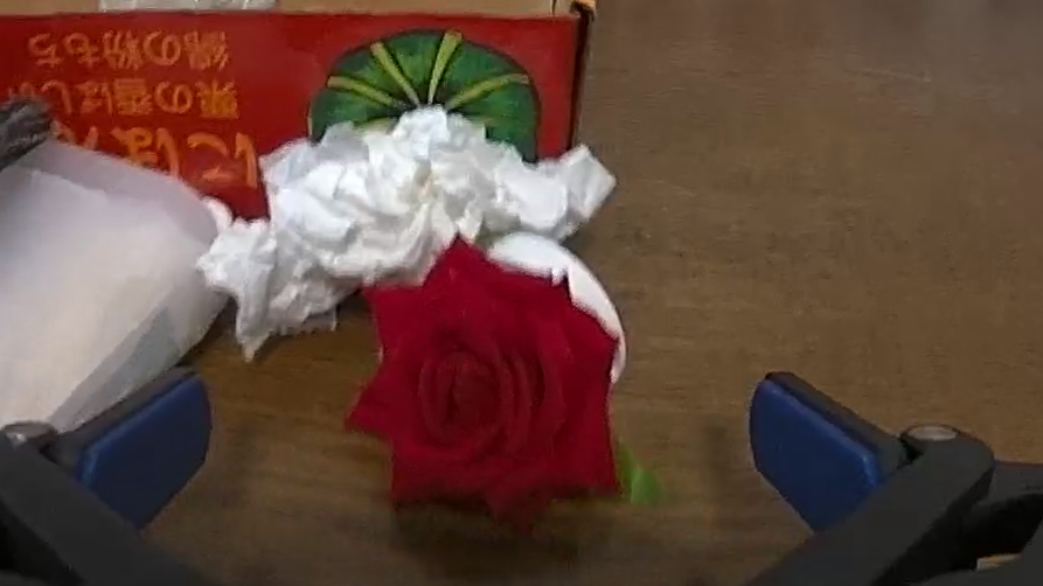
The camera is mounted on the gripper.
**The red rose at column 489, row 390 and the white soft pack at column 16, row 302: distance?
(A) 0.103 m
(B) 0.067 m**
(A) 0.103 m

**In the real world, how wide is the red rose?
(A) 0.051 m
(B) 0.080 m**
(A) 0.051 m

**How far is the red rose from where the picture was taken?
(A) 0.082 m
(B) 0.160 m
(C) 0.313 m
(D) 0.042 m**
(B) 0.160 m

